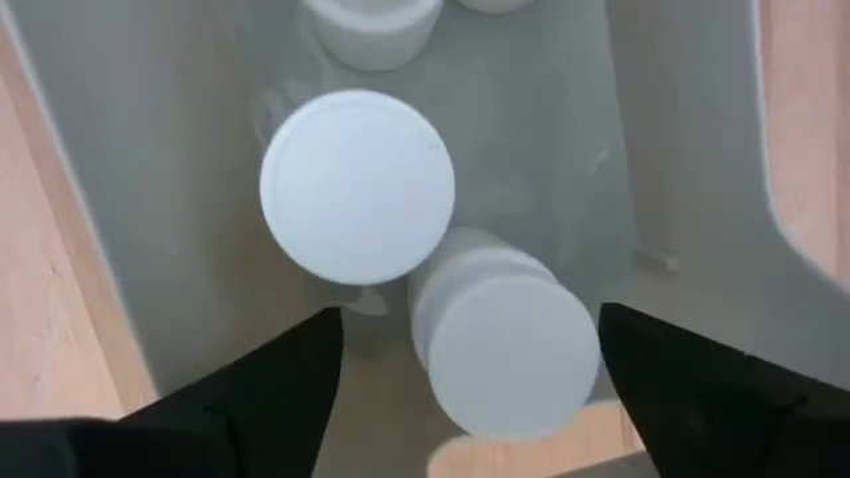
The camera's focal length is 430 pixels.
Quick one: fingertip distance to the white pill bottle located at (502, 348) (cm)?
Roughly 2.7 centimetres.

